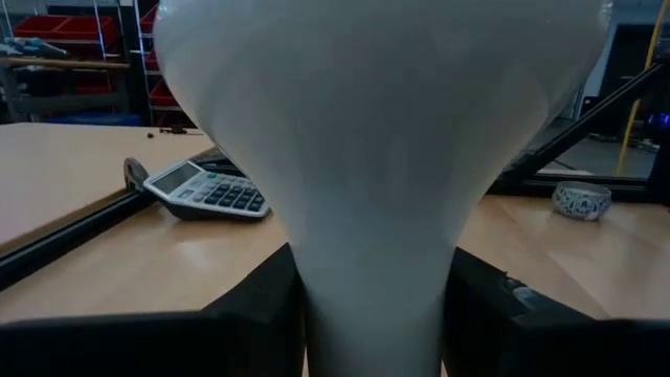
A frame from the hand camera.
- farther from camera (the spot at pixel column 136, row 272 vs the spot at pixel column 412, row 213): spot at pixel column 136, row 272
- extra camera distance the spot at pixel column 597, row 306 compared to the spot at pixel column 268, row 288 (m): 0.20
- range offset the spot at pixel column 385, row 301 behind the spot at pixel column 140, row 322 (m): 0.04
- the spot at pixel column 268, row 288 / the spot at pixel column 597, row 306 distance (m): 0.30
